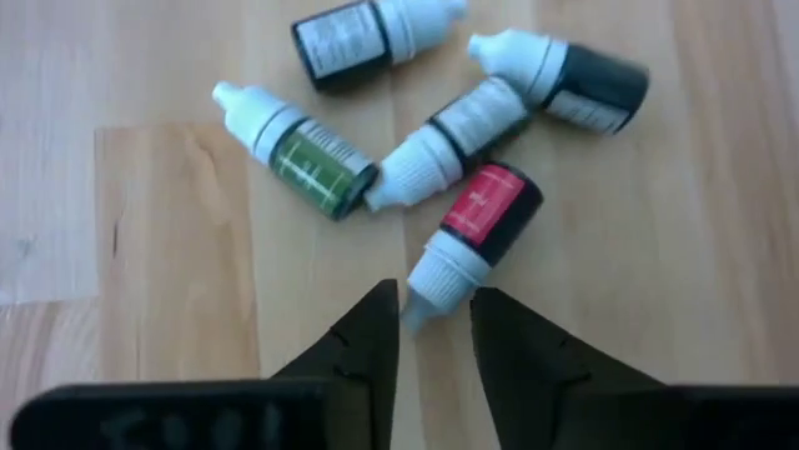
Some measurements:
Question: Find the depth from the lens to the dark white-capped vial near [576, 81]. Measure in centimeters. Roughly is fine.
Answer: 11 centimeters.

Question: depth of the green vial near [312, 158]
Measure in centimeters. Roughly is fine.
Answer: 10 centimeters.

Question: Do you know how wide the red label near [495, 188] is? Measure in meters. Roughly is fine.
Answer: 0.01 meters.

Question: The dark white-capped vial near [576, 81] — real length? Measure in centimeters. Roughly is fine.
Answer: 5 centimeters.

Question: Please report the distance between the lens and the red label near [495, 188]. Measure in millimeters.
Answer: 104 millimeters.

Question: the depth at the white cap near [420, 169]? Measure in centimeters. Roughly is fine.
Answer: 11 centimeters.

